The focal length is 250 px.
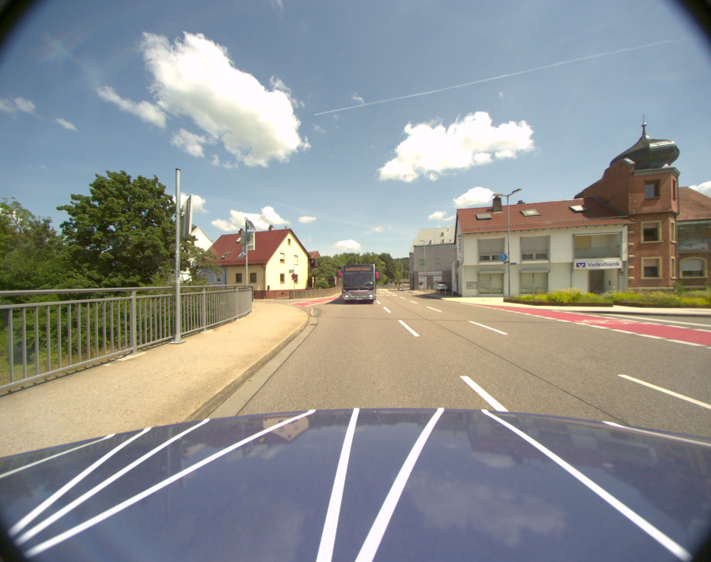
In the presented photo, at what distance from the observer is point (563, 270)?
21486mm

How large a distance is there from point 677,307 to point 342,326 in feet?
54.8

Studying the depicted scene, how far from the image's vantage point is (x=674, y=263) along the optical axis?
2002cm

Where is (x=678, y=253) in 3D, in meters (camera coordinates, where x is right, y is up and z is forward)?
(25.89, 2.45, 20.11)

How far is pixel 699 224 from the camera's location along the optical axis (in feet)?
64.5

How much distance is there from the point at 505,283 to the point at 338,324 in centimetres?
1924

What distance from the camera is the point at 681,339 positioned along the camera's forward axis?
6.56m

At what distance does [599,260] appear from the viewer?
67.2 feet

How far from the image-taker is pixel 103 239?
18.3 meters

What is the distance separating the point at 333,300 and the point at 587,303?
18957 mm

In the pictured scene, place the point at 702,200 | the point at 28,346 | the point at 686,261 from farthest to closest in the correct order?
the point at 702,200, the point at 686,261, the point at 28,346

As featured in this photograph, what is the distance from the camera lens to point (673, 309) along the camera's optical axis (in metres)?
12.5

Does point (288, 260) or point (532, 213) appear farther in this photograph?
point (288, 260)

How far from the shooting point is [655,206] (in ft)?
63.4

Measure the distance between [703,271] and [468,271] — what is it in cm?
1722

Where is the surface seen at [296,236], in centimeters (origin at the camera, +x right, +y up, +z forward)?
(-846, 671, 3514)

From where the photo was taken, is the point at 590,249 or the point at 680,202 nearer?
the point at 590,249

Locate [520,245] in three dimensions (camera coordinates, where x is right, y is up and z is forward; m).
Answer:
(14.47, 3.40, 22.06)

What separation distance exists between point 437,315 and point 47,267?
113ft

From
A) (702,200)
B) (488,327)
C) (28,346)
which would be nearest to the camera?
(28,346)

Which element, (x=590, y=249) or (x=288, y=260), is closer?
(x=590, y=249)

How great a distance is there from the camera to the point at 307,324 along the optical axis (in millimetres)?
9938

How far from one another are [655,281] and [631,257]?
2.53m
